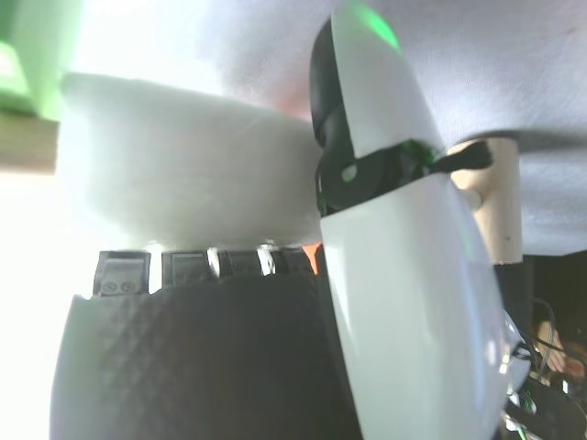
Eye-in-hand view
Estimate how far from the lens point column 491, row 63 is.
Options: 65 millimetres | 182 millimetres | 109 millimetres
109 millimetres
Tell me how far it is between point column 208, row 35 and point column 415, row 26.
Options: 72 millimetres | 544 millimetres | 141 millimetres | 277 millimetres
72 millimetres
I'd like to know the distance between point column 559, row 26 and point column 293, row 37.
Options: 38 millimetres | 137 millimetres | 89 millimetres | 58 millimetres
89 millimetres
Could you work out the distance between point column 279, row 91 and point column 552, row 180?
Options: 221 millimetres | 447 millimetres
221 millimetres
